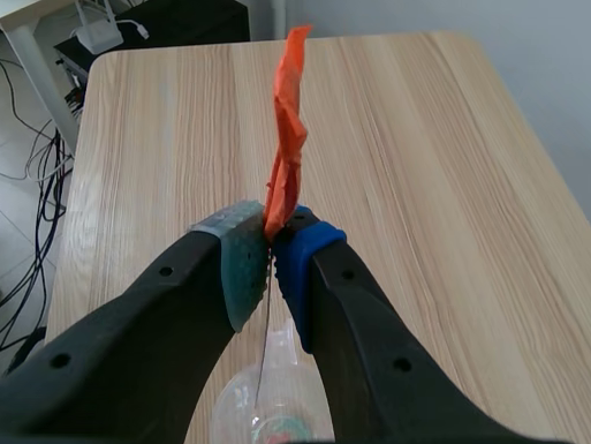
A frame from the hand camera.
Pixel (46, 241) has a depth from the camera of 1371 mm.
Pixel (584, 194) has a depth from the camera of 1043 mm.
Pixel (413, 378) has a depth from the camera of 63 mm.
